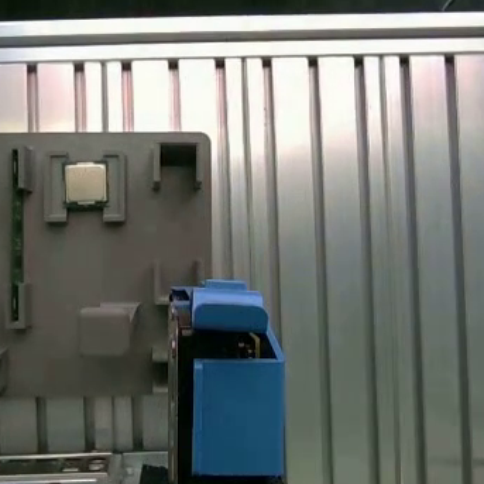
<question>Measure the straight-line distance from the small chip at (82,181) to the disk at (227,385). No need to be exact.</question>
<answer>Just about 35 centimeters.</answer>
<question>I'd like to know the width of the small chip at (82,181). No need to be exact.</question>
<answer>Approximately 3 centimeters.</answer>
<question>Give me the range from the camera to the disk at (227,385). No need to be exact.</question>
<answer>12 centimeters, roughly.</answer>
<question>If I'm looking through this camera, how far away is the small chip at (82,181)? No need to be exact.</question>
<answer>Estimated at 44 centimeters.</answer>
